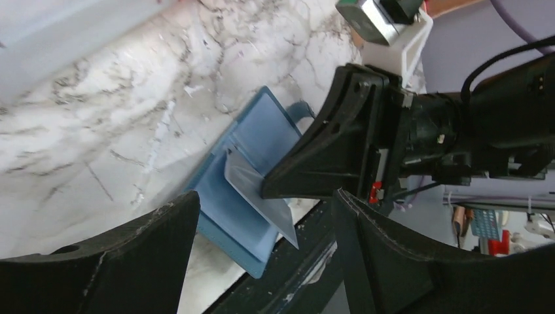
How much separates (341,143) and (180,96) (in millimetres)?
133

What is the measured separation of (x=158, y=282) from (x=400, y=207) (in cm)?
53.1

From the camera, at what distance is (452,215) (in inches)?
34.07

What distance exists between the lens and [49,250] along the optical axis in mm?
166

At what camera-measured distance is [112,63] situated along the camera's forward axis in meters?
0.190

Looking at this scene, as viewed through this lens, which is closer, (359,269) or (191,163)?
(359,269)

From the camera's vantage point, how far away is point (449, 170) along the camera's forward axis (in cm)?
43.5

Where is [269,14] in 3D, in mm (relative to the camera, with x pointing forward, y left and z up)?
(300, 11, 155)

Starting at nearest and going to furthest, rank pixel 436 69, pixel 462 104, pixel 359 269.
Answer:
1. pixel 359 269
2. pixel 462 104
3. pixel 436 69

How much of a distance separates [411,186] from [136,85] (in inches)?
21.76

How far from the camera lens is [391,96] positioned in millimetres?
194

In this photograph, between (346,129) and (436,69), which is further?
(436,69)

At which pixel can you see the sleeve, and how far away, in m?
(255, 193), 0.231 m

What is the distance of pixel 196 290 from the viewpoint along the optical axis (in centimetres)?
23.6

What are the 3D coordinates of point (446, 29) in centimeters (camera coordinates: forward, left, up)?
(64.4, -38.2, 30.2)

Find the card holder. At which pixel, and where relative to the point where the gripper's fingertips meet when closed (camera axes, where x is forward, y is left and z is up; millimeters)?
[226,209], offset (82, 37, -21)

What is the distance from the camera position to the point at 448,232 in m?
0.831

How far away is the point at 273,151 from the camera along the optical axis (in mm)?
294
